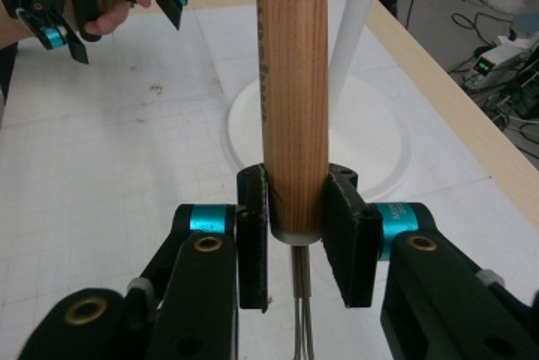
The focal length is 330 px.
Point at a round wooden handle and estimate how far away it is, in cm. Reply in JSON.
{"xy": [292, 18], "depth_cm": 8.0}
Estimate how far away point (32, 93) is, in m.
0.382
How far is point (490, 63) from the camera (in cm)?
132.6
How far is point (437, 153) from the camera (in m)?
0.366
